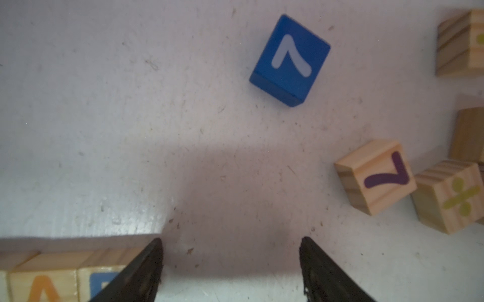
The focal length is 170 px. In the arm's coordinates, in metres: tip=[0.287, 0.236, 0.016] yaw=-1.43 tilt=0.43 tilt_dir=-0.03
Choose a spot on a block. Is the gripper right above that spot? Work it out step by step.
Block: pixel (295, 53)
Going straight down, the gripper lands at: (234, 240)
Offset right in the picture ≈ 0.027 m
Offset up in the picture ≈ 0.095 m
Picture right, in the arm's axes = (cos(yaw), sin(yaw)) = (cos(-1.43), sin(-1.43)) = (0.140, -0.990)
Picture up, in the arm's axes = (-sin(yaw), cos(yaw)) = (0.990, 0.140)
Move = offset right × picture right + offset up × picture up = 0.027 × (0.140, -0.990) + 0.095 × (0.990, 0.140) = (0.098, -0.013) m
Target = tip + move = (0.287, 0.236) + (0.098, -0.013) = (0.385, 0.223) m
Length of the move = √(0.098² + (-0.013)²) = 0.099 m
Lined up (within 0.02 m)? 0.099 ≥ 0.02, so no
